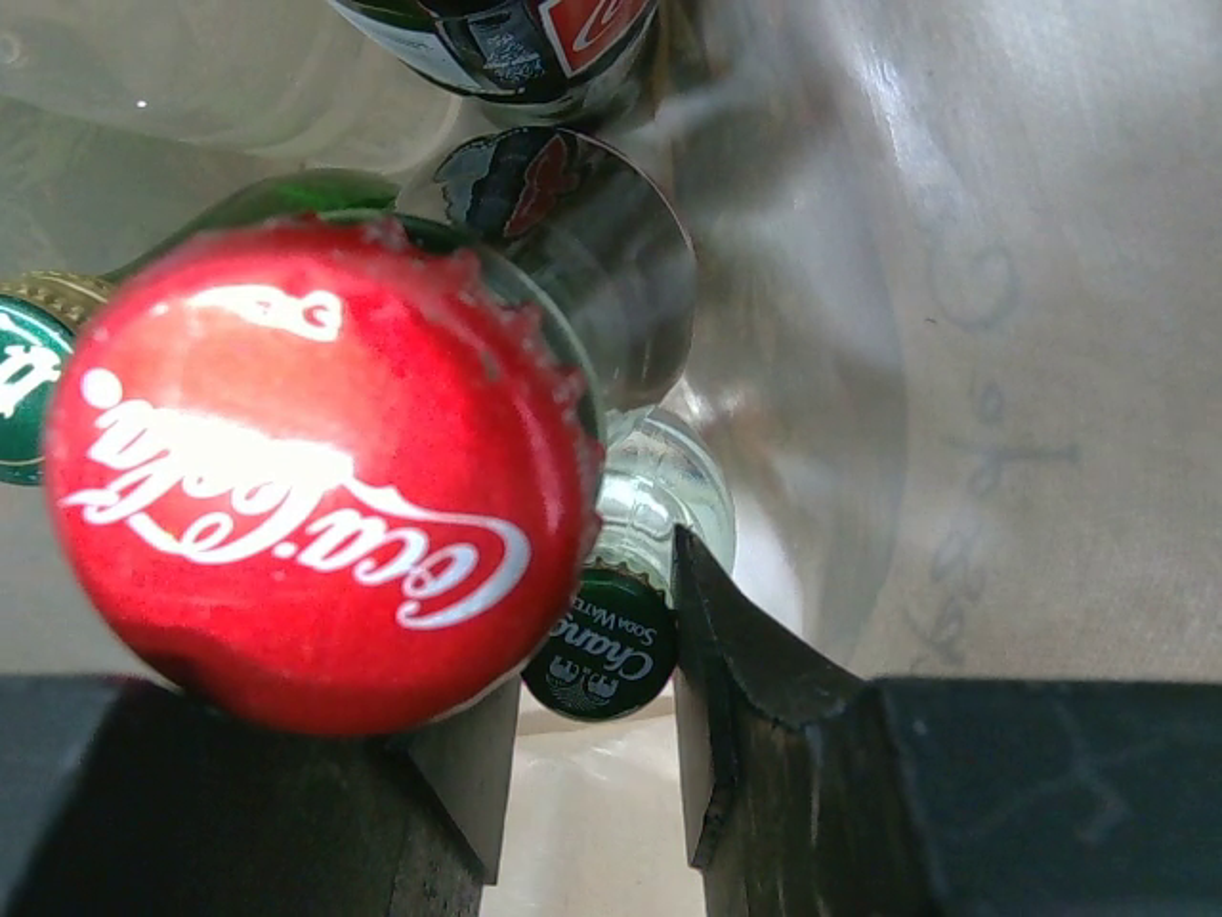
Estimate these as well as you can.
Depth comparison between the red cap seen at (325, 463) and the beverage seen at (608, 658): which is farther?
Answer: beverage
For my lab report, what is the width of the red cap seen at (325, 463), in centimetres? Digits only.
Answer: 2.6
